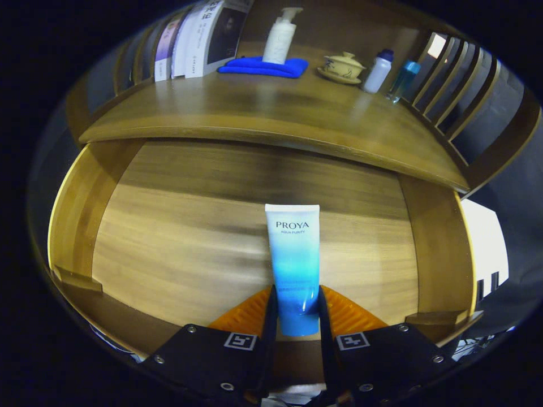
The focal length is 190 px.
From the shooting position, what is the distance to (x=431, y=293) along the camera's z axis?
0.507 ft

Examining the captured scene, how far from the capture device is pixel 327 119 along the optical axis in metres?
0.161

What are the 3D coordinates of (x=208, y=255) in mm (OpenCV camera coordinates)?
(-73, 66, 194)

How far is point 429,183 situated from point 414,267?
0.494ft

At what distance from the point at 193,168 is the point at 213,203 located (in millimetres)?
75

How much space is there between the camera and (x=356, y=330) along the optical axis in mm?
64

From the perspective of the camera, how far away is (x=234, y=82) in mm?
202

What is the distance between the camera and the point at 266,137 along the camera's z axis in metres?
0.139

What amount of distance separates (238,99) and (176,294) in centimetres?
25.4

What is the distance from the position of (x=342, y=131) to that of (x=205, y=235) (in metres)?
0.193

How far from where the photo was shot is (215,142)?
27.8cm

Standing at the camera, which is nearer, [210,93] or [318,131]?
[318,131]

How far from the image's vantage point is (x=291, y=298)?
0.375 feet

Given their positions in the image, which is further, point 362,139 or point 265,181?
point 265,181

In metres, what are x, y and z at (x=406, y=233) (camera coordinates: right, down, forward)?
(0.211, 0.053, 0.231)

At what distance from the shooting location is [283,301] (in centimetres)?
11.5

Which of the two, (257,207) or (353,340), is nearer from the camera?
(353,340)

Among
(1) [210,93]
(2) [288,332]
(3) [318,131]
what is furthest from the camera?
(1) [210,93]

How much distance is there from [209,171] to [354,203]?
0.213m

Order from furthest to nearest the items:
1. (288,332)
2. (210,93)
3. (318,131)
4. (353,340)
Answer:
(210,93)
(318,131)
(288,332)
(353,340)

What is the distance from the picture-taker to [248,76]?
220 millimetres

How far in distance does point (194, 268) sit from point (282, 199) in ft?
0.478

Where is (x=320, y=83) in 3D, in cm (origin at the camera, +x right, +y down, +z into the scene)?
(7.2, -23.1, 23.7)
